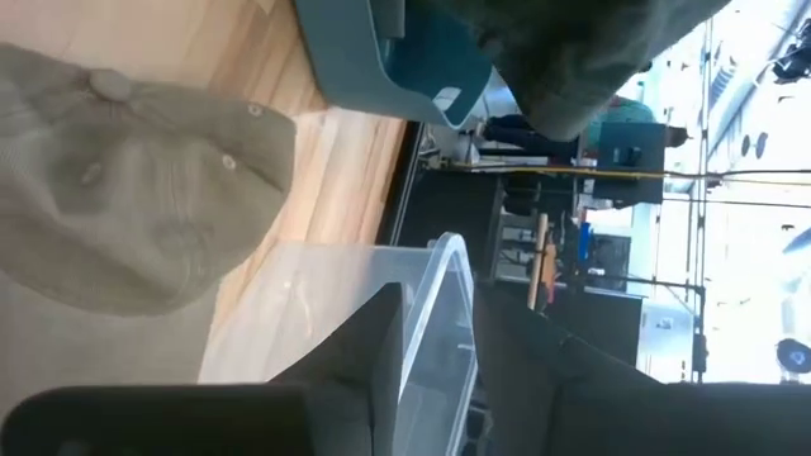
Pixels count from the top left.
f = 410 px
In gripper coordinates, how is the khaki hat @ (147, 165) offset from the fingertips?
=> Left: 11.5 cm / up: 2.2 cm / forward: 7.1 cm
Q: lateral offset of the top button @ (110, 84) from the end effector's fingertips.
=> Left: 14.8 cm
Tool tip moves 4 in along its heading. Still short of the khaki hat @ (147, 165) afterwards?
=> No
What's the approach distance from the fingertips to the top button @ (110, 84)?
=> 10.8 cm
